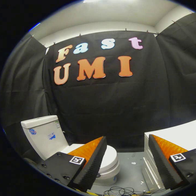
Has pixel x=66, y=125 got more than 0.8m of space between it and the camera?
=> yes
Distance from camera to pixel x=63, y=72: does it exceed 3m?
=> no
How far does the camera sit from pixel x=112, y=143 in m?
=> 1.24m
What's the depth of pixel x=72, y=97 in this frame in m?
=> 1.31m
